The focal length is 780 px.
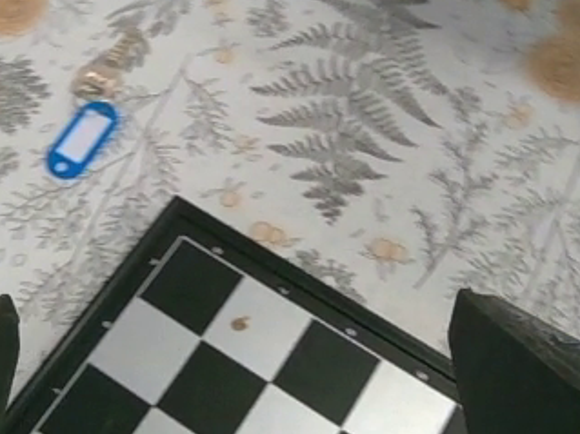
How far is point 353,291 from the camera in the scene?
14.86 inches

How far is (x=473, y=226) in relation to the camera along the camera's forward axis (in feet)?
1.299

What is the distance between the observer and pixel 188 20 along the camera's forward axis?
0.441 meters

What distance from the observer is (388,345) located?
345mm

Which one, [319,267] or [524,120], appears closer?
[319,267]

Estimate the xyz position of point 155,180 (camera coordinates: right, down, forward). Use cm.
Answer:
(-6.9, -1.9, 39.6)

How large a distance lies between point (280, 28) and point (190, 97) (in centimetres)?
6.9

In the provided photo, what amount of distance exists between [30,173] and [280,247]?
0.135 metres

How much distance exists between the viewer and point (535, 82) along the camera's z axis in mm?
436

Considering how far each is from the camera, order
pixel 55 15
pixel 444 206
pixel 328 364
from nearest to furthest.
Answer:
pixel 328 364, pixel 444 206, pixel 55 15

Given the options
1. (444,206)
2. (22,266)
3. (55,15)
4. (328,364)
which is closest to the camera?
(328,364)

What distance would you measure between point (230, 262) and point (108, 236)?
0.067 meters

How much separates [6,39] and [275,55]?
15.2cm

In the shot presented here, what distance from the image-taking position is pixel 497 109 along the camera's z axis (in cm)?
42.7

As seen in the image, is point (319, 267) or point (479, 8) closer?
point (319, 267)

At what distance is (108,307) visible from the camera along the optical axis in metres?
0.345

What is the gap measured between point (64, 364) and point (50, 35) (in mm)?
197

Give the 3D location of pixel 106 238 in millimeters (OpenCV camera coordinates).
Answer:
(-91, 11, 381)

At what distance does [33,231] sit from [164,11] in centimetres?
15.0

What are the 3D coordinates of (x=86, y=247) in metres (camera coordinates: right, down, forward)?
(-0.100, 0.015, 0.378)

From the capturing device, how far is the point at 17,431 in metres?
0.319

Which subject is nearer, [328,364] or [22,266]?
[328,364]

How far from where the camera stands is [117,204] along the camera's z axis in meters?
0.390
